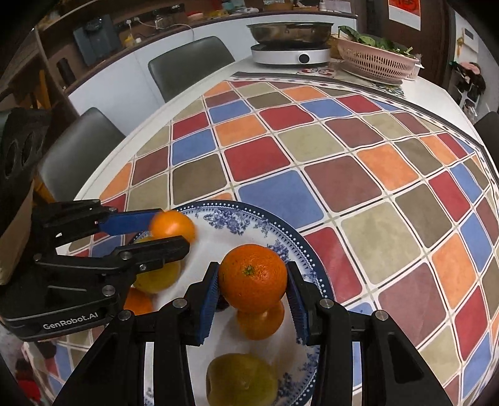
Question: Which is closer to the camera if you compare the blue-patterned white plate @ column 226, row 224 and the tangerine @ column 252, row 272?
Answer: The tangerine

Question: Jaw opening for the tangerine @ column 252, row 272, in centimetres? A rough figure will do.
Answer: 4 cm

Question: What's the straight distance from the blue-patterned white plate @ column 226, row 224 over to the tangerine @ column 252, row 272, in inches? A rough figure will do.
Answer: 3 in

